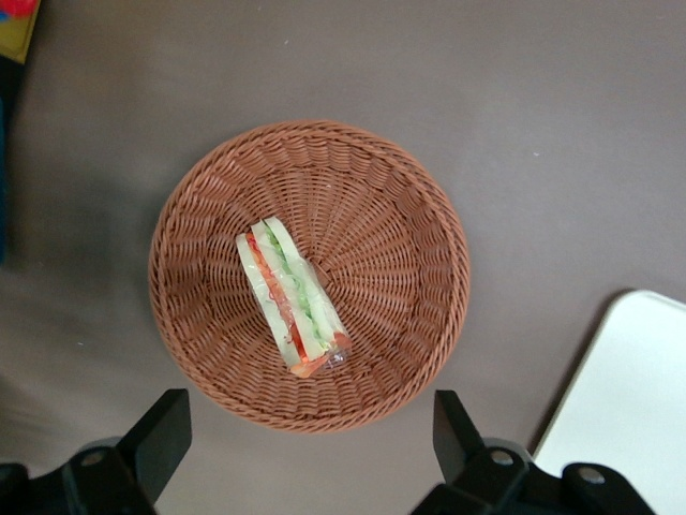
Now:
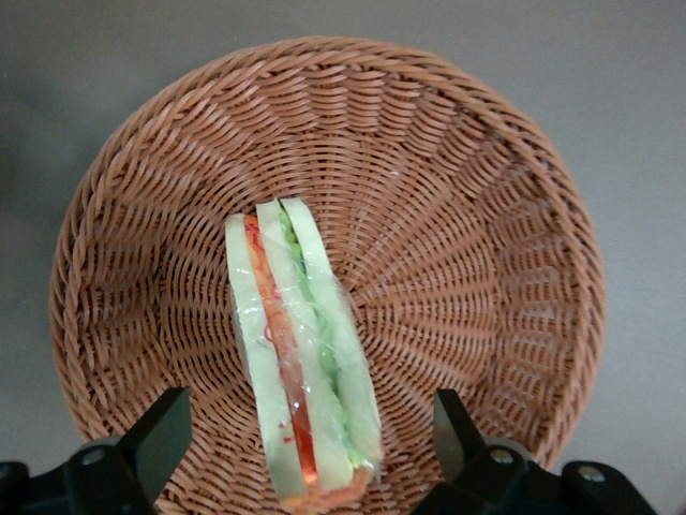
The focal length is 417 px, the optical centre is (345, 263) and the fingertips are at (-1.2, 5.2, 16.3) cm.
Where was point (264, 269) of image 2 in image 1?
[262, 263]
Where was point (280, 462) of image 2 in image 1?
[287, 352]
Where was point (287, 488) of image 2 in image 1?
[292, 362]
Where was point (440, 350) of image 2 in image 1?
[384, 286]
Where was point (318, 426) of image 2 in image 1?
[303, 333]
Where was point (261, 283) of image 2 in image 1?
[262, 271]
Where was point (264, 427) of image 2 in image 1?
[276, 339]
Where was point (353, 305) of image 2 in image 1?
[322, 271]
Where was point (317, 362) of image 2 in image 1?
[298, 304]
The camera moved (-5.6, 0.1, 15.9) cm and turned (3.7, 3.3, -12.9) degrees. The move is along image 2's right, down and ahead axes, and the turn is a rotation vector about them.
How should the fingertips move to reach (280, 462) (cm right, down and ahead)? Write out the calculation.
In image 1: (287, 352)
Lens distortion: small
Corrected for the turn = (287, 352) rotated by (-3.7, -3.3, 12.9) degrees = (239, 363)
Disparity in y = 363 − 462 = -99 px
Pixels from centre = 363 − 263 = 100 px
Depth = (focal length × move down − pixels from centre × move ahead) / disparity = (417 × 0.1 − 100 × 15.9) / (-99) = (41.7 − 1590) / (-99) = -1548.3 / (-99) = 15.6 cm
Right of the camera = (x − centre x) × depth / focal length = (280 − 345) × 15.6 / 417 = -2.4 cm
Down from the camera = (y − centre y) × depth / focal length = (462 − 263) × 15.6 / 417 = 7.4 cm
From the fingertips = (right, down, depth) − fingertips = (-2.4, 7.4, 15.6) − (-1.2, 5.2, 16.3) = (-1.2, 2.2, -0.7) cm
Between the fingers? no
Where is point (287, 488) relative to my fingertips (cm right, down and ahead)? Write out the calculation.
In image 1: (292, 362)
Lens distortion: small
Corrected for the turn = (292, 362) rotated by (-3.7, -3.3, 12.9) degrees = (242, 374)
Disparity in y = 374 − 488 = -114 px
Pixels from centre = 374 − 263 = 111 px
Depth = (focal length × move down − pixels from centre × move ahead) / disparity = (417 × 0.1 − 111 × 15.9) / (-114) = (41.7 − 1764.9) / (-114) = -1723.2 / (-114) = 15.1 cm
Right of the camera = (x − centre x) × depth / focal length = (287 − 345) × 15.1 / 417 = -2.1 cm
Down from the camera = (y − centre y) × depth / focal length = (488 − 263) × 15.1 / 417 = 8.1 cm
From the fingertips = (right, down, depth) − fingertips = (-2.1, 8.1, 15.1) − (-1.2, 5.2, 16.3) = (-0.9, 2.9, -1.2) cm
Between the fingers? no
